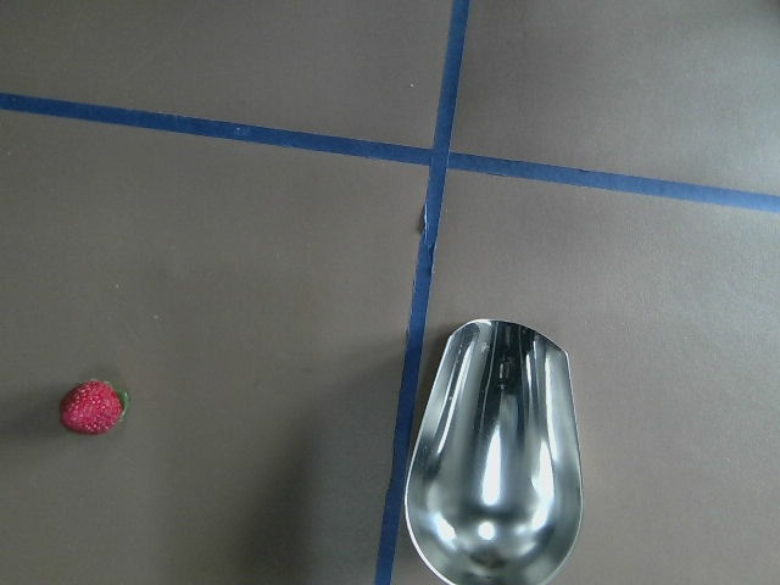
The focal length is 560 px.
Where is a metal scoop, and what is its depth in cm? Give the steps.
Position in the image: (494, 482)
Opposite edges: (413, 452), (578, 452)
Size in pixels = 578 − 413 = 165 px
Physical size ≈ 9.7 cm
Depth = focal length × physical size ÷ size in pixels = 560 × 9.7 ÷ 165 = 32.9 cm
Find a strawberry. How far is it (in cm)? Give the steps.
Position in the image: (93, 407)
Opposite edges: (93, 379), (93, 433)
Size in pixels = 433 − 379 = 54 px
Physical size ≈ 3.1 cm
Depth = focal length × physical size ÷ size in pixels = 560 × 3.1 ÷ 54 = 32.1 cm
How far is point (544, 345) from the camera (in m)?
0.34
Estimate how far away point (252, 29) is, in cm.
33.8
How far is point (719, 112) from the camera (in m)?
0.34
